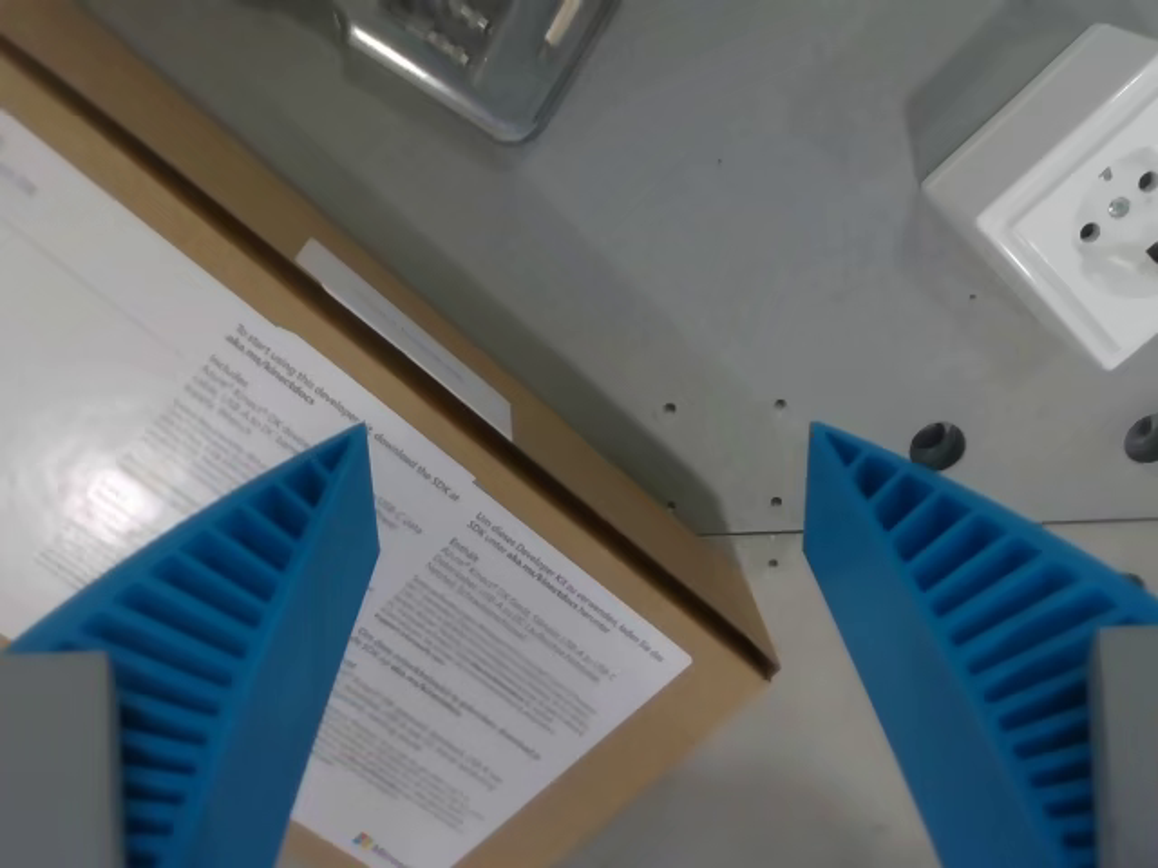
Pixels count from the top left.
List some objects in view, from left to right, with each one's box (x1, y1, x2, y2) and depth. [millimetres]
- brown cardboard box: [0, 0, 776, 868], 261 mm
- white power socket: [925, 25, 1158, 369], 280 mm

